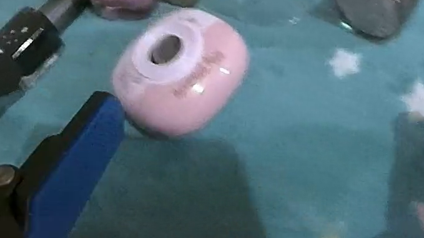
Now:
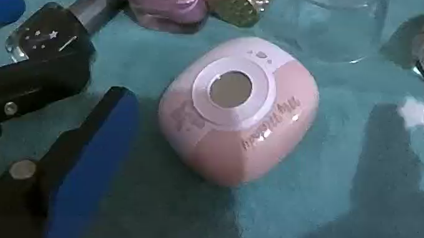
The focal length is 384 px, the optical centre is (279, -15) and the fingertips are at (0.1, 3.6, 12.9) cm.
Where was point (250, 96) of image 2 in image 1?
[181, 53]
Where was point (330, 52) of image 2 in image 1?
[265, 18]
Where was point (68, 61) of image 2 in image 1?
[31, 51]
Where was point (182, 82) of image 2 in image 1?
[127, 51]
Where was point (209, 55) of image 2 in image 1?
[150, 28]
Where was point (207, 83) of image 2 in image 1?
[145, 47]
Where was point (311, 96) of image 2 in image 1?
[240, 52]
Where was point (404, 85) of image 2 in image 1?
[334, 38]
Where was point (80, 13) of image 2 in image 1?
[49, 12]
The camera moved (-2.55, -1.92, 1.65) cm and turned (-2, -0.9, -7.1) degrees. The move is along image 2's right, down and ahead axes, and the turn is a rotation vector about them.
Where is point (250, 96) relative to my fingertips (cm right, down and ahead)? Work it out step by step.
Same point in image 1: (181, 53)
Lens distortion: small
Without the rotation = (181, 53) rotated by (2, 0.9, 7.1) degrees = (181, 27)
Parallax in x = 181 - 250 = -69 px
Pixels from centre = 181 - 279 = -98 px
Depth = (focal length * move right - pixels from centre * move ahead) / parallax = (384 * (-2.55) - (-98) * 1.65) / (-69) = (-979.2 - (-161.7)) / (-69) = -817.5 / (-69) = 11.8 cm
Right of the camera = (x - centre x) * depth / focal length = (250 - 279) * 11.8 / 384 = -0.9 cm
Down from the camera = (y - centre y) * depth / focal length = (96 - (-15)) * 11.8 / 384 = 3.4 cm
Offset = (right, down, depth) - fingertips = (-0.9, 3.4, 11.8) - (0.1, 3.6, 12.9) = (-1.0, -0.2, -1.1) cm
Is that point where the fingertips would close? yes
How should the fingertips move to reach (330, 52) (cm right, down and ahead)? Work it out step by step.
Same point in image 1: (265, 18)
Lens distortion: small
Without the rotation = (265, 18) rotated by (2, 0.9, 7.1) degrees = (268, 3)
Parallax in x = 268 - 330 = -62 px
Pixels from centre = 268 - 279 = -11 px
Depth = (focal length * move right - pixels from centre * move ahead) / parallax = (384 * (-2.55) - (-11) * 1.65) / (-62) = (-979.2 - (-18.15)) / (-62) = -961.05 / (-62) = 15.5 cm
Right of the camera = (x - centre x) * depth / focal length = (330 - 279) * 15.5 / 384 = 2.1 cm
Down from the camera = (y - centre y) * depth / focal length = (52 - (-15)) * 15.5 / 384 = 2.7 cm
Offset = (right, down, depth) - fingertips = (2.1, 2.7, 15.5) - (0.1, 3.6, 12.9) = (2.0, -0.9, 2.6) cm
Is that point where the fingertips would close? no
